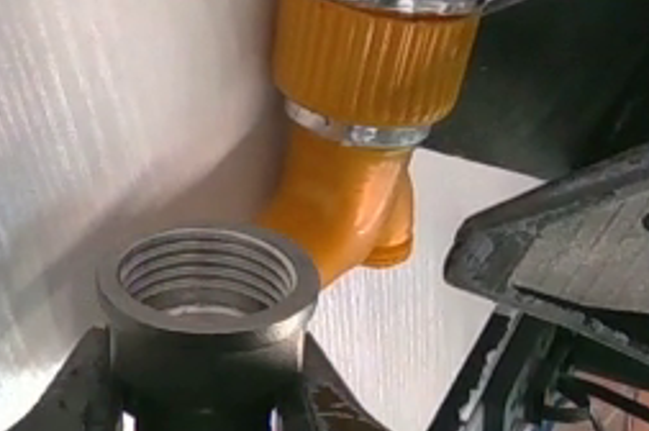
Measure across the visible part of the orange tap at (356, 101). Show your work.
Actual size: about 3.1 cm
Endpoints: (275, 80), (434, 122)
Size in the image = sqrt((434 - 275)^2 + (122 - 80)^2) = 164 px
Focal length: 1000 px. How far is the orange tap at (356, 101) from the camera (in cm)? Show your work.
Depth = focal length * actual size / size in the image = 1000 * 3.1 / 164 = 18.9 cm
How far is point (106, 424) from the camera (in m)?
0.107
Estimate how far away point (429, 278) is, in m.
0.324
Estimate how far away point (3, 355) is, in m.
0.152
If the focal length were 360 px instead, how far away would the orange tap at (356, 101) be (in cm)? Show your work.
Depth = focal length * actual size / size in the image = 360 * 3.1 / 164 = 6.8 cm
